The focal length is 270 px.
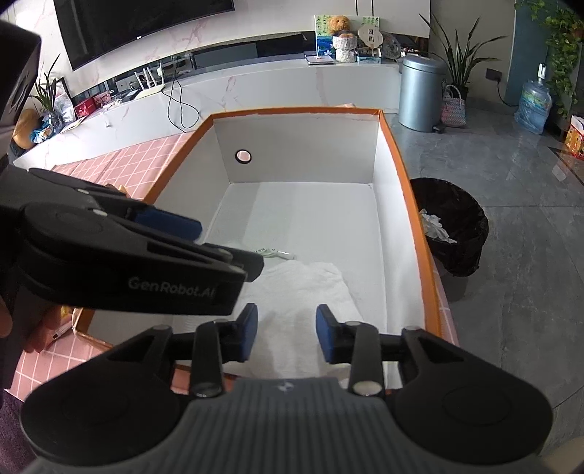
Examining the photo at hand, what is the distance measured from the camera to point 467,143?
1181 millimetres

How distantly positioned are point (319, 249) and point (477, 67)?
207.3 centimetres

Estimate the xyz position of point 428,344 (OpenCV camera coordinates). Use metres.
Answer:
(0.046, 0.032, 0.077)

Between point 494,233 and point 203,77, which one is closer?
point 494,233

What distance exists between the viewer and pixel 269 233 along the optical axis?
0.329 m

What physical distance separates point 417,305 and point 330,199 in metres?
0.222

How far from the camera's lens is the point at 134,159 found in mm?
521

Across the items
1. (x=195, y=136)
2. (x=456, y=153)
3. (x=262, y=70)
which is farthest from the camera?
(x=262, y=70)

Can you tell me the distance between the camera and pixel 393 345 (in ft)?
0.280

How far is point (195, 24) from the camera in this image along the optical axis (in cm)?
117.1

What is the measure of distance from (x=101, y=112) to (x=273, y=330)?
193.3 cm

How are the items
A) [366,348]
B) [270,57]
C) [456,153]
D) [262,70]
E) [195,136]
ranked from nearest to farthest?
[366,348], [195,136], [456,153], [262,70], [270,57]

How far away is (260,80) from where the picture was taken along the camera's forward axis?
128.4 centimetres

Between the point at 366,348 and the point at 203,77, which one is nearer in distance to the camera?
the point at 366,348

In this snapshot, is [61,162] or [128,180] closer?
[128,180]

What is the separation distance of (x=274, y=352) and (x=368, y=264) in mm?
135

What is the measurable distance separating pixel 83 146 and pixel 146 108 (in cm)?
63.1

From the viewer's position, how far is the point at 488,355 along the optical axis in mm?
562

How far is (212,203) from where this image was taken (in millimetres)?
343

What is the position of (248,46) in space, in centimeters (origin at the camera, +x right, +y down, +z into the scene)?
(-23.9, -121.0, 133.1)

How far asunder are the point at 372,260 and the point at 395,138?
3.918ft

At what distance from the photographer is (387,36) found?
121.6cm

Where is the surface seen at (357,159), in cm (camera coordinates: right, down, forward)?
(9.1, -11.3, 33.7)
